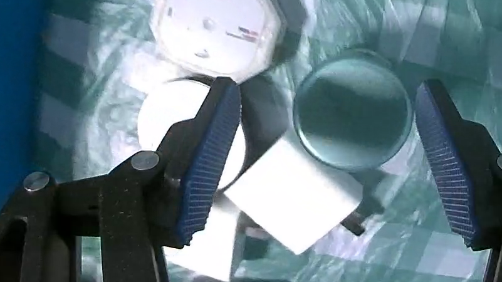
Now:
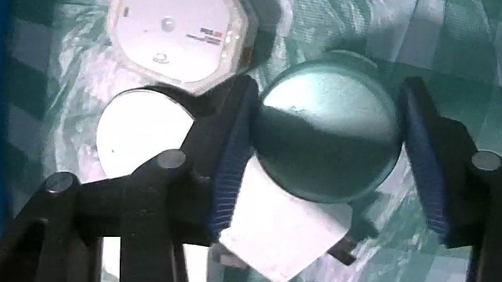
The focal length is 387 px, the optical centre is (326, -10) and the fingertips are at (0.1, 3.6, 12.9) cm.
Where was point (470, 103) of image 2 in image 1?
[464, 98]
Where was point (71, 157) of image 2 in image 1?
[103, 143]
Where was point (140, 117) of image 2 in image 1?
[182, 103]
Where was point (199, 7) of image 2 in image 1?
[238, 10]
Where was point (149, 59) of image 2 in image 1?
[191, 54]
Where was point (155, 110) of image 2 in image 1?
[196, 97]
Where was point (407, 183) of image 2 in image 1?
[411, 165]
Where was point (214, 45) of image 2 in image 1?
[250, 42]
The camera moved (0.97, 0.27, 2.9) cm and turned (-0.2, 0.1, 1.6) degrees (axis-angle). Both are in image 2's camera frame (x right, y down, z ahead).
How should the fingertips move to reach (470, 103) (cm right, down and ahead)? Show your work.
Match in image 1: (464, 98)
Lens distortion: too large to triangulate
Depth by eye ≈ 15.6 cm
Right of the camera ≈ 6.3 cm
Down from the camera ≈ 5.0 cm
Offset = (right, down, depth) - fingertips = (6.3, 5.0, 15.6) - (0.1, 3.6, 12.9) = (6.2, 1.4, 2.7) cm
Would the fingertips close on that exact spot? no
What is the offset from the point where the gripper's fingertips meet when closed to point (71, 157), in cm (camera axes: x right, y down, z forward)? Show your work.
Match in image 1: (103, 143)
Lens distortion: too large to triangulate
Depth by eye ≈ 16.9 cm
Right of the camera ≈ -14.5 cm
Down from the camera ≈ 9.5 cm
Offset = (right, down, depth) - fingertips = (-14.5, 9.5, 16.9) - (0.1, 3.6, 12.9) = (-14.6, 5.9, 4.0) cm
Would the fingertips close on that exact spot? no
